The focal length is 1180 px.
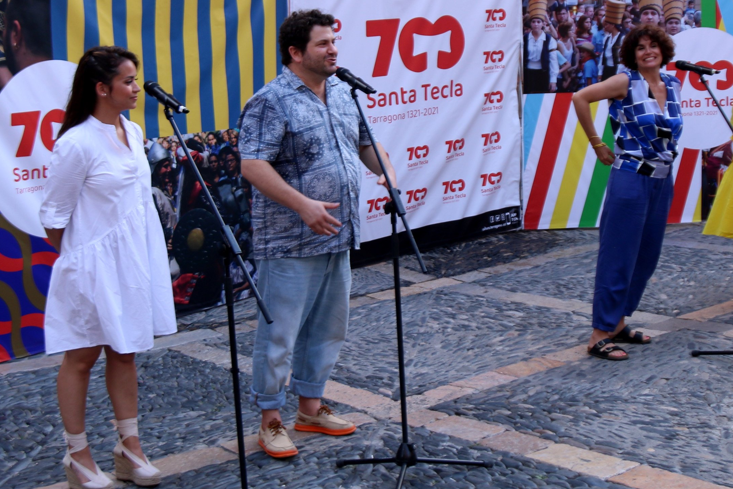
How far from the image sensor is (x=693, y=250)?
862 cm

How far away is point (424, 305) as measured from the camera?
7091mm

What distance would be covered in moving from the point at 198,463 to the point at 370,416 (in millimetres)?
856

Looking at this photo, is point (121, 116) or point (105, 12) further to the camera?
point (105, 12)

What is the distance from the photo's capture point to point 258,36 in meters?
6.98

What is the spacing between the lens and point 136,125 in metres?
4.94

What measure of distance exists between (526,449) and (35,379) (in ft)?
8.05

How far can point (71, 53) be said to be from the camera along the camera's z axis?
6091 mm

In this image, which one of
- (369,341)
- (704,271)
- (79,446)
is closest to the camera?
(79,446)

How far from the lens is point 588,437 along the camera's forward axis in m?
4.80

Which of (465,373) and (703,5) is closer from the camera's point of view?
(465,373)

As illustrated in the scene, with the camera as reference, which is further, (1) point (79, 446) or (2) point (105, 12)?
(2) point (105, 12)

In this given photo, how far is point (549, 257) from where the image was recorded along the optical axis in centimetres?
837

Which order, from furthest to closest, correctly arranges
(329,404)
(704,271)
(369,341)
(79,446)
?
(704,271) → (369,341) → (329,404) → (79,446)

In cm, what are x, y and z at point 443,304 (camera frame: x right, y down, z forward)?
(46, 35, 712)

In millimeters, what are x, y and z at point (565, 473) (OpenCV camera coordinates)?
(737, 844, 4426)

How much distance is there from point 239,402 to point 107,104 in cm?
114

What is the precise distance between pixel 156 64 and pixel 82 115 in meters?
2.43

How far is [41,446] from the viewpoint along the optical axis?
486 cm

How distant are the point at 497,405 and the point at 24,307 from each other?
2.49m

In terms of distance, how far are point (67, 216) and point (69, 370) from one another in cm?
55

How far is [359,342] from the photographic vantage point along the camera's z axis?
631 cm

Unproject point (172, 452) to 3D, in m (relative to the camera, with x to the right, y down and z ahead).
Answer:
(-0.77, 0.82, 4.78)
